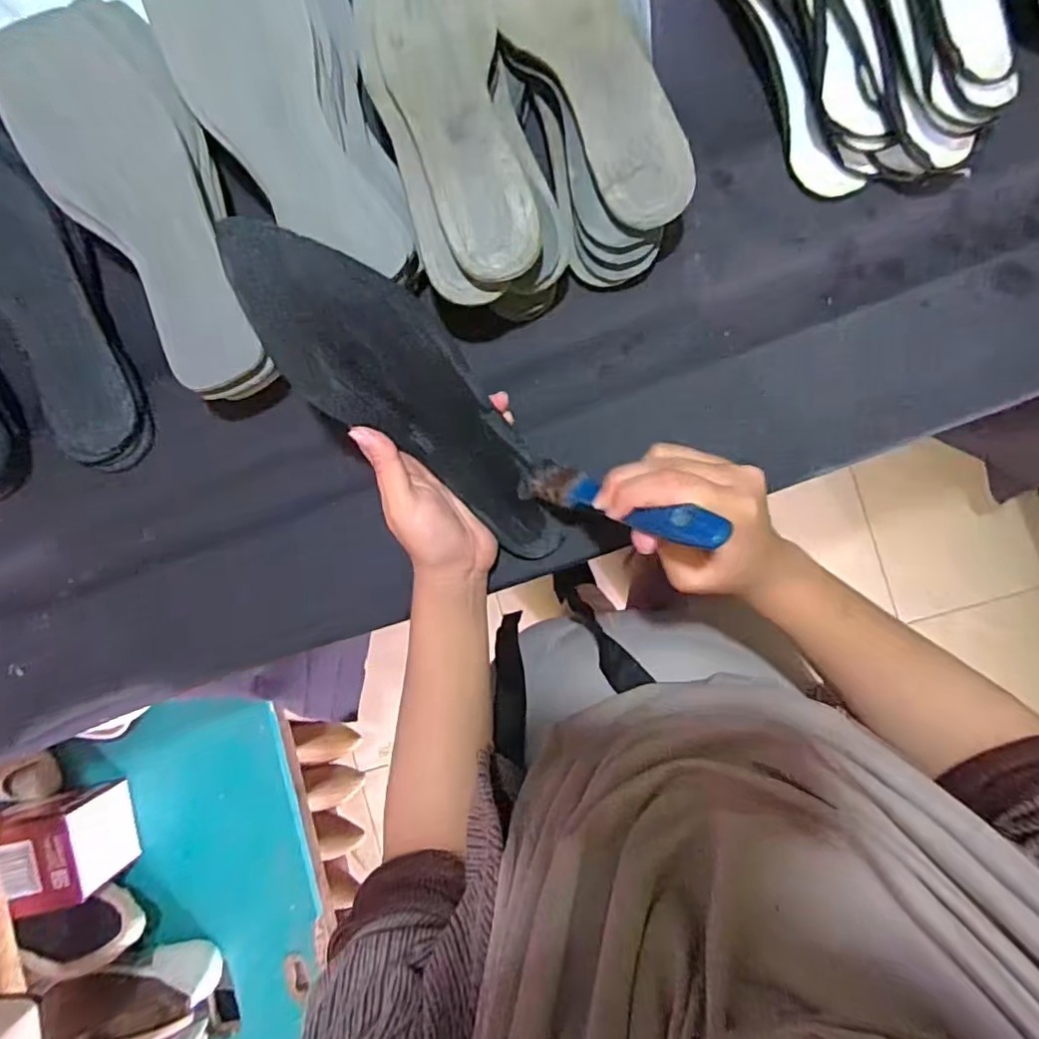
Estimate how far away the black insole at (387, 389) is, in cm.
35.3
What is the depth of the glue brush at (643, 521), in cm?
33.0
